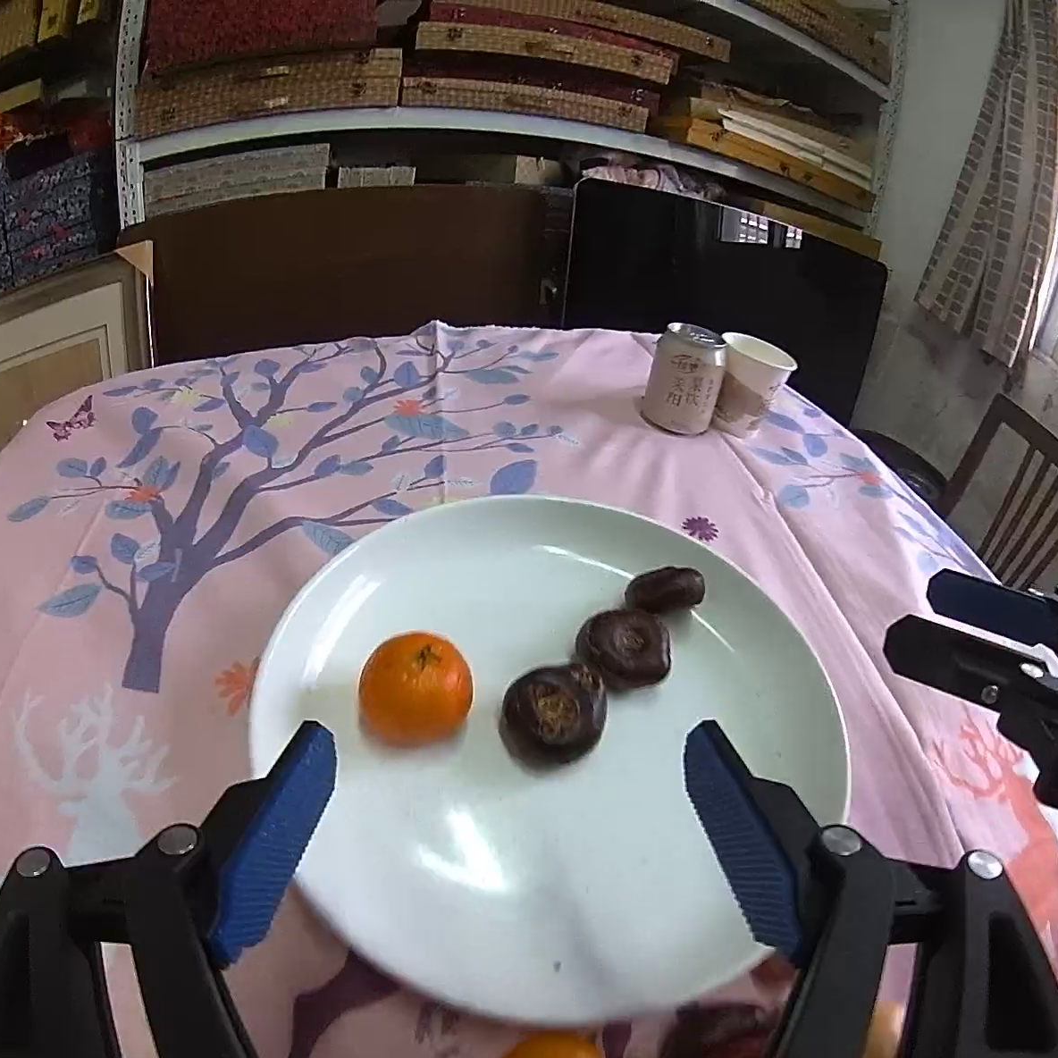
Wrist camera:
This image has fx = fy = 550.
Trimming the image upward from its lower edge, which of the paper cup or the dark wrinkled fruit at 628,642 is the first to be trimmed off?
the dark wrinkled fruit
If the dark wrinkled fruit at 628,642 and the paper cup swapped places, would the dark wrinkled fruit at 628,642 end up closer to the camera than it is now?
no
Cutting a taut straight cable from the camera to each object, which object, the paper cup or the dark wrinkled fruit at 628,642, gets the longer cable?
the paper cup
